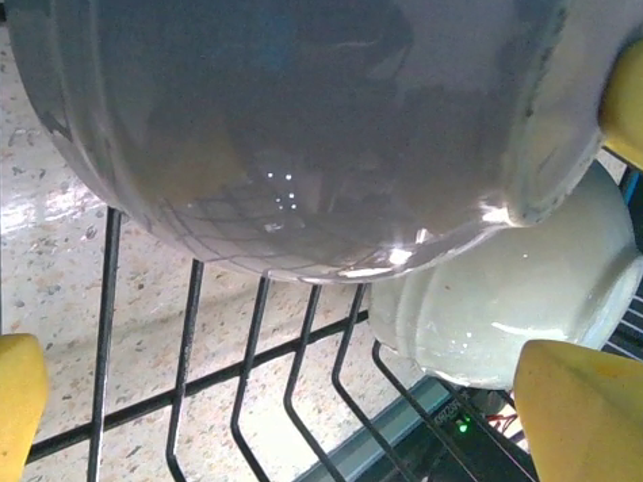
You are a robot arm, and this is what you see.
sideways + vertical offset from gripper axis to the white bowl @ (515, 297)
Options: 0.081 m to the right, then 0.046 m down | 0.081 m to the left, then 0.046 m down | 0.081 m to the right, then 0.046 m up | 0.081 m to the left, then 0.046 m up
0.081 m to the right, then 0.046 m down
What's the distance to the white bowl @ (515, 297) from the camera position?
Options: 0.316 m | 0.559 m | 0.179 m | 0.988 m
0.179 m
